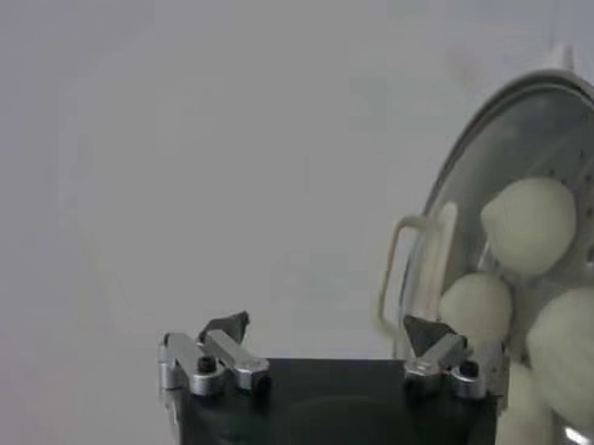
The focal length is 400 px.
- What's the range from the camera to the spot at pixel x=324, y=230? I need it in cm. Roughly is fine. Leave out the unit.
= 62
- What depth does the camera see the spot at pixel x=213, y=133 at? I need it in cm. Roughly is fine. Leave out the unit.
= 63
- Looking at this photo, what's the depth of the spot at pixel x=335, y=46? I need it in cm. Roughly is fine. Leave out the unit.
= 64
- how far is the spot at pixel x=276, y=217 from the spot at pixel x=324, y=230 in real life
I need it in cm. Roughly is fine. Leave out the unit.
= 8
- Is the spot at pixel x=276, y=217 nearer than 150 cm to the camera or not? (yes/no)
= Yes.
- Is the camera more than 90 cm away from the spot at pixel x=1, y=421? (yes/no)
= No.
